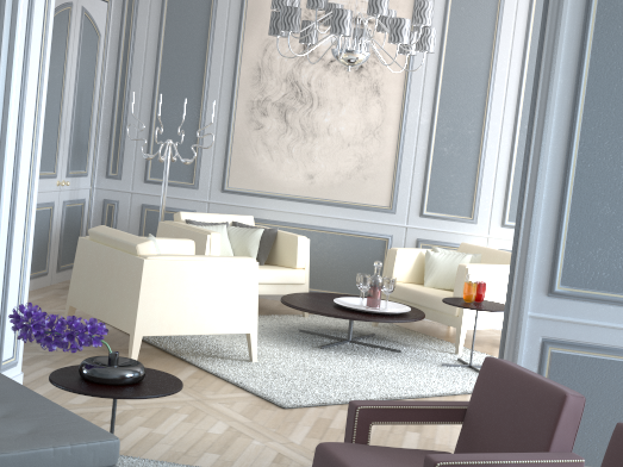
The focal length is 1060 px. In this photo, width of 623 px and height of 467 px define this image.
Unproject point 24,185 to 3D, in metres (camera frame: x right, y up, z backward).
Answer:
(-1.17, 0.20, -4.39)

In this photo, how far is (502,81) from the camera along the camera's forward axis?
7.40m

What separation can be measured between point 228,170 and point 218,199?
223 millimetres

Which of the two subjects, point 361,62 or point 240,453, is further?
point 361,62

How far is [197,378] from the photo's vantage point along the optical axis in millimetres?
5162

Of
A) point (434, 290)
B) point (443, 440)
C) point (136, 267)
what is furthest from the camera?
point (434, 290)

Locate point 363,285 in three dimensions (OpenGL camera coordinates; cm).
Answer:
(31, -31, -623)

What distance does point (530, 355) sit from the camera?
3901mm

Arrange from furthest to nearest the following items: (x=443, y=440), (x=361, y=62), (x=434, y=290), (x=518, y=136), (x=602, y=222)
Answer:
1. (x=518, y=136)
2. (x=434, y=290)
3. (x=361, y=62)
4. (x=443, y=440)
5. (x=602, y=222)

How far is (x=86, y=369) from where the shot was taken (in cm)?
331

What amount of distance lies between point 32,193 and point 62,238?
3.09 m

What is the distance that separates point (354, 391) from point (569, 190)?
5.88 ft

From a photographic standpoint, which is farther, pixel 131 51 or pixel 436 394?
pixel 131 51

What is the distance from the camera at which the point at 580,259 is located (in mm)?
3846

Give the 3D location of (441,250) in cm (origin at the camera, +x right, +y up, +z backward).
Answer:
(88, -12, -709)

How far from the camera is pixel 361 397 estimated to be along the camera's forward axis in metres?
5.07

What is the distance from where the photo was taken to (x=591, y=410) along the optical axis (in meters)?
3.88

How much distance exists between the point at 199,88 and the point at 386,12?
238 cm

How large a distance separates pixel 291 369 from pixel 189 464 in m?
1.68

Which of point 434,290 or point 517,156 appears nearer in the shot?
point 434,290

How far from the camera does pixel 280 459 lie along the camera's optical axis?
4.02 meters

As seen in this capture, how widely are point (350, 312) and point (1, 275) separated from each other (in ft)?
7.73

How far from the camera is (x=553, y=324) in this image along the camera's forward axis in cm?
388
